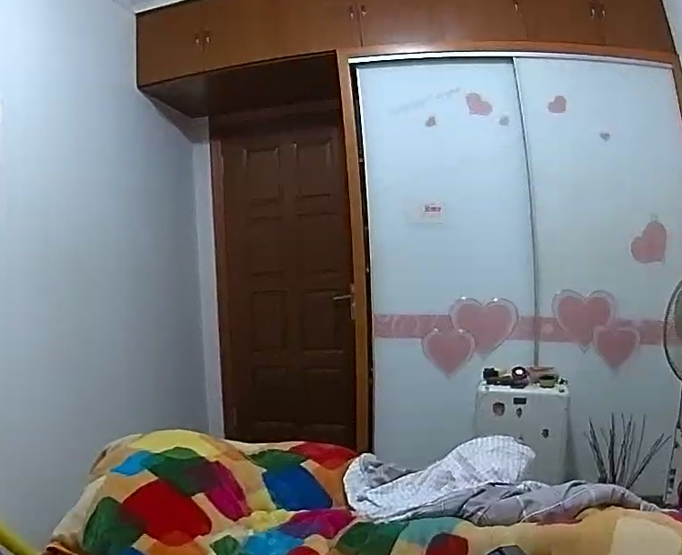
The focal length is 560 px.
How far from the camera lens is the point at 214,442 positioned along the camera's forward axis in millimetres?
1303

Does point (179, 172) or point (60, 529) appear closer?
point (60, 529)

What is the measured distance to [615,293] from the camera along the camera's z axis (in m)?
2.198

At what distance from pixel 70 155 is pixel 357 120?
1.219 m

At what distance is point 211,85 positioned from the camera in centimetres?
274.8

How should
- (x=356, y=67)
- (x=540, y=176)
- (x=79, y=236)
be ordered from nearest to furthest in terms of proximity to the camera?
1. (x=79, y=236)
2. (x=540, y=176)
3. (x=356, y=67)

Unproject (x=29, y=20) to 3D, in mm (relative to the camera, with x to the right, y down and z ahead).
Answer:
(-1127, -1078, 1800)

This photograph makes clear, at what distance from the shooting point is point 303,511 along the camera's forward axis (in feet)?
3.740

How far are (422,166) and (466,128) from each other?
266 millimetres

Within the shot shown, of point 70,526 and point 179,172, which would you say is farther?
point 179,172

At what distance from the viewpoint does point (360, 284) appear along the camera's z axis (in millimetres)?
2405

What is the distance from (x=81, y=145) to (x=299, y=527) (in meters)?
1.829

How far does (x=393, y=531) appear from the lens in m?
0.990

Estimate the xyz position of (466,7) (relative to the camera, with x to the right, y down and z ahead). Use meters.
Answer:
(0.611, -1.241, 2.322)

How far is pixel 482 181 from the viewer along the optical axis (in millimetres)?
2339

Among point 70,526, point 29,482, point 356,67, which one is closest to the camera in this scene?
point 70,526

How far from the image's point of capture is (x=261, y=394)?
10.360 ft

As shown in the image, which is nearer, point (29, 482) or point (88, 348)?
point (29, 482)

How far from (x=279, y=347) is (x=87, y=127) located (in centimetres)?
159.6

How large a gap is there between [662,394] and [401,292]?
1243 mm

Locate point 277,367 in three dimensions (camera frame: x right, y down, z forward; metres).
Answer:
(-0.357, 0.506, 3.143)

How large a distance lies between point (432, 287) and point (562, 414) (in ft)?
2.516

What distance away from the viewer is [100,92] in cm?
230.4
